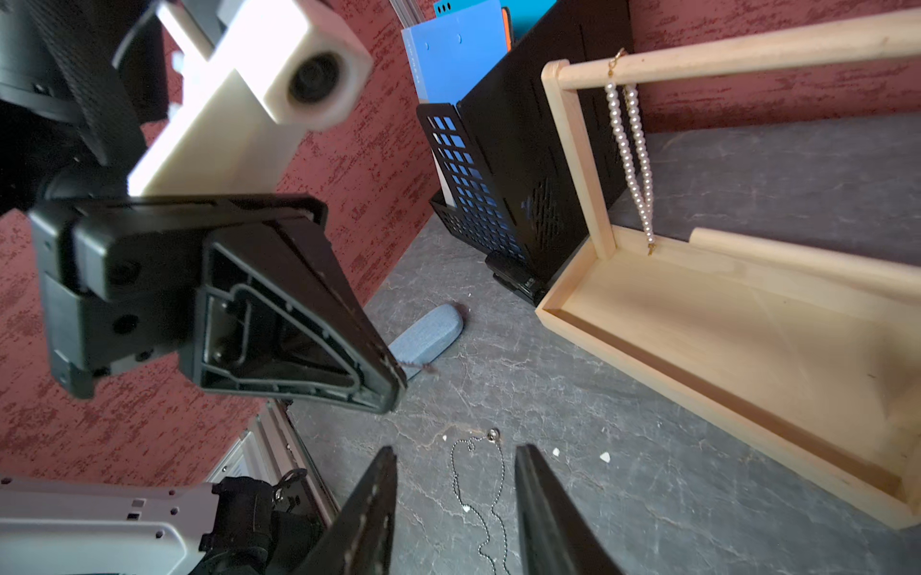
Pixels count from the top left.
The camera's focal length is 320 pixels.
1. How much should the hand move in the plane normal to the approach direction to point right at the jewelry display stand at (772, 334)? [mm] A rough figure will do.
300 mm to the right, 91 mm down
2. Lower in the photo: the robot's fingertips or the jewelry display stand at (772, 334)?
the robot's fingertips
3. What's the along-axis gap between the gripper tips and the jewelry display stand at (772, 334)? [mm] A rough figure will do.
193 mm
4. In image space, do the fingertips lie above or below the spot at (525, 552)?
above
